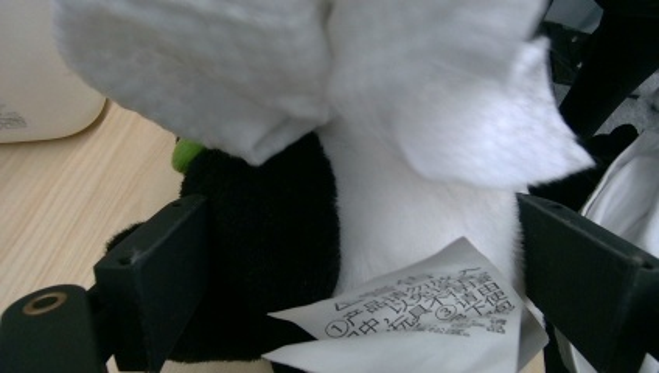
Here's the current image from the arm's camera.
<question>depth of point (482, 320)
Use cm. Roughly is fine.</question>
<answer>Somewhere near 8 cm.</answer>
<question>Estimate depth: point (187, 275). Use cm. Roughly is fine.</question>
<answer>Somewhere near 8 cm.</answer>
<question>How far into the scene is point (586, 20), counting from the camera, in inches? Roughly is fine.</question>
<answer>Somewhere near 52 in.</answer>
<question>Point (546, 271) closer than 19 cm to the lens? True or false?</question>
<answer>True.</answer>
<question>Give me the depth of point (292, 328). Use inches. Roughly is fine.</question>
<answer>It's about 3 in away.</answer>
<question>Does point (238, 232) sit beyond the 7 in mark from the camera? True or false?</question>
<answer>False.</answer>
